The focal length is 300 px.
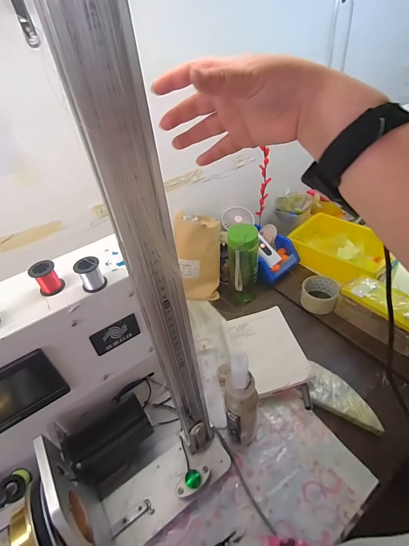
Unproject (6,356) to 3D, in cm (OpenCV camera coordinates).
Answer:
(-22.8, 9.6, 34.4)

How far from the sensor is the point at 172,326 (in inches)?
11.56

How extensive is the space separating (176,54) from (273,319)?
57.3 centimetres

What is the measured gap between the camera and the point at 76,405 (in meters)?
0.460

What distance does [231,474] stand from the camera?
0.482 m

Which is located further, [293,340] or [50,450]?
[293,340]

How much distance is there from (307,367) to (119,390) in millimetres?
342

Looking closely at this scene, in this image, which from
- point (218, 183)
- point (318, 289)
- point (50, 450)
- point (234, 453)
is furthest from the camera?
point (218, 183)

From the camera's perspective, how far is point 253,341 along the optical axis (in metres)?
0.642

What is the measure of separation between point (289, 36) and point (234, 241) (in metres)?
0.491

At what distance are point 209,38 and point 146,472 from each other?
0.798 m

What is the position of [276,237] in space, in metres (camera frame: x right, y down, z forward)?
(0.196, -0.097, 0.816)

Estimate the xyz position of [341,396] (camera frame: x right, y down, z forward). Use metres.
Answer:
(0.249, 0.224, 0.543)

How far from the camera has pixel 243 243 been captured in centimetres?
63.0

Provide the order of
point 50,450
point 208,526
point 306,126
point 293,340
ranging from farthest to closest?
point 293,340, point 208,526, point 50,450, point 306,126

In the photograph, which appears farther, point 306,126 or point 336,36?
point 336,36

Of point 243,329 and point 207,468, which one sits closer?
point 207,468

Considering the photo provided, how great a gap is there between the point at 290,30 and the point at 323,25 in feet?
0.344

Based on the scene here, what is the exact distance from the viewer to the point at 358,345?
2.081ft

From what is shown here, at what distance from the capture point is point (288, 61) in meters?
0.223

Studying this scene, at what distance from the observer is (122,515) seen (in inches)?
17.32

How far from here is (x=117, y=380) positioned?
0.493 m

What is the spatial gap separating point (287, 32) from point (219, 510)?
947 millimetres
